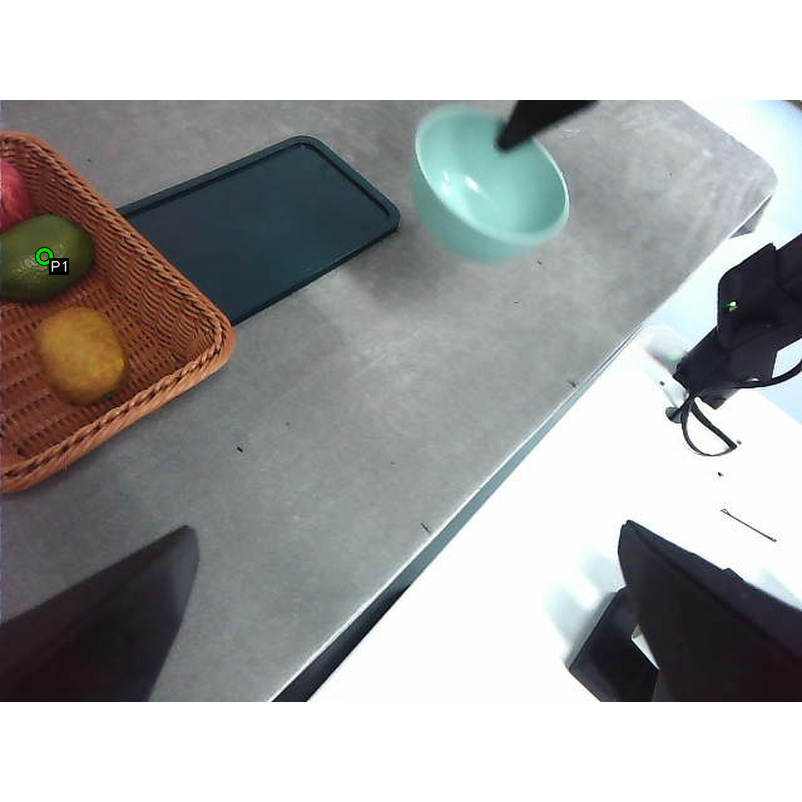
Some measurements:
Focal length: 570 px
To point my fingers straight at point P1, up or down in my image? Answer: Up.
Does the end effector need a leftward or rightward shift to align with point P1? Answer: Left.
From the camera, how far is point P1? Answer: 42.6 cm.
